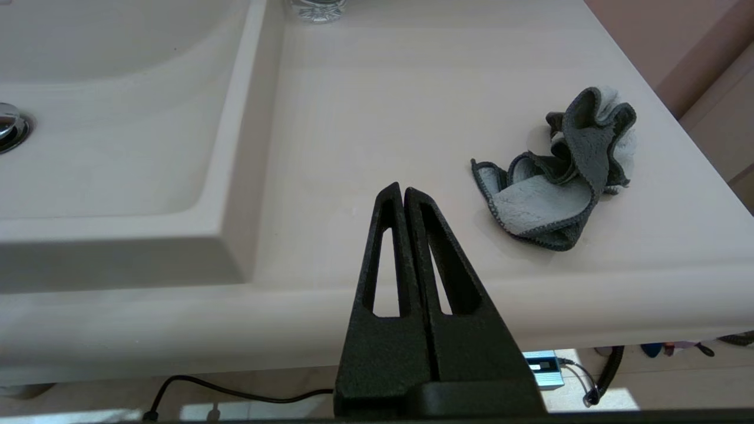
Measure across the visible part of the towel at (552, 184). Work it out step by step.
Physical size ≈ 12.4 cm
Edges: (495, 220), (633, 134)
Apparent size = sqrt((633 - 495)^2 + (220 - 134)^2) = 163 px
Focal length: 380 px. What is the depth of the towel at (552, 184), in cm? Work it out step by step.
Depth = focal length * physical size / apparent size = 380 * 12.4 / 163 = 28.9 cm
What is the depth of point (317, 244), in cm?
26.8
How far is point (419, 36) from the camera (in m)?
0.423
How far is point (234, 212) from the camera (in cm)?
22.6
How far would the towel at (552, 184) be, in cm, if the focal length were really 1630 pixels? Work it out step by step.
Depth = focal length * physical size / apparent size = 1630 * 12.4 / 163 = 124.0 cm
